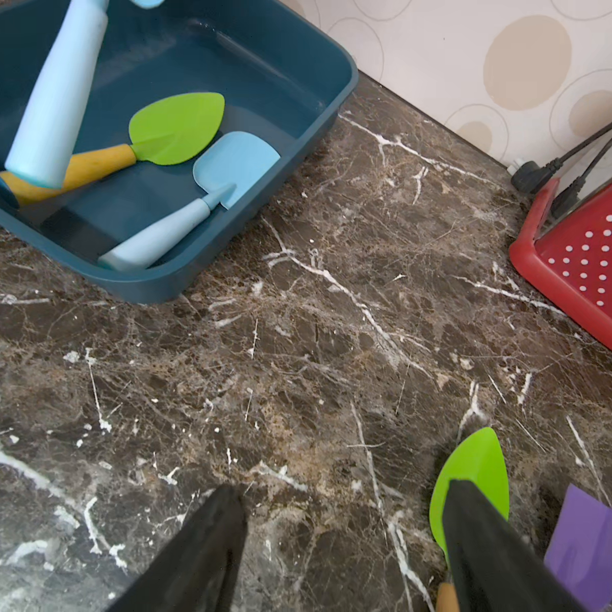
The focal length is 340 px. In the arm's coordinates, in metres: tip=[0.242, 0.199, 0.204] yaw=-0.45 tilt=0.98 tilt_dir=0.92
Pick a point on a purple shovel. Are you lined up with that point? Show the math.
Purple shovel: at (586, 551)
Where the gripper would land if lowered straight down: (275, 497)
Error right in the picture ≈ 0.265 m
Error up in the picture ≈ -0.036 m
Picture right, in the arm's axes = (cos(yaw), sin(yaw)) = (cos(-0.45), sin(-0.45)) = (0.900, -0.435)
Picture up, in the arm's axes = (-sin(yaw), cos(yaw)) = (0.435, 0.900)
Move = error right * picture right + error up * picture up = 0.265 * (0.900, -0.435) + (-0.036) * (0.435, 0.900) = (0.223, -0.148) m
Goal = tip + move = (0.242, 0.199) + (0.223, -0.148) = (0.465, 0.051) m
Distance to move = sqrt(0.223^2 + (-0.148)^2) = 0.268 m
Lined up (within 0.02 m)? 0.268 >= 0.02, so no
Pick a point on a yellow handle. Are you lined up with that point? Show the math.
Yellow handle: at (90, 167)
Where the gripper would land if lowered straight down: (275, 497)
Error right in the picture ≈ -0.186 m
Error up in the picture ≈ 0.232 m
Picture right, in the arm's axes = (cos(yaw), sin(yaw)) = (cos(-0.45), sin(-0.45)) = (0.900, -0.435)
Picture up, in the arm's axes = (-sin(yaw), cos(yaw)) = (0.435, 0.900)
Move = error right * picture right + error up * picture up = -0.186 * (0.900, -0.435) + 0.232 * (0.435, 0.900) = (-0.066, 0.290) m
Goal = tip + move = (0.242, 0.199) + (-0.066, 0.290) = (0.176, 0.489) m
Distance to move = sqrt((-0.066)^2 + 0.290^2) = 0.297 m
Lined up (within 0.02 m)? 0.297 >= 0.02, so no
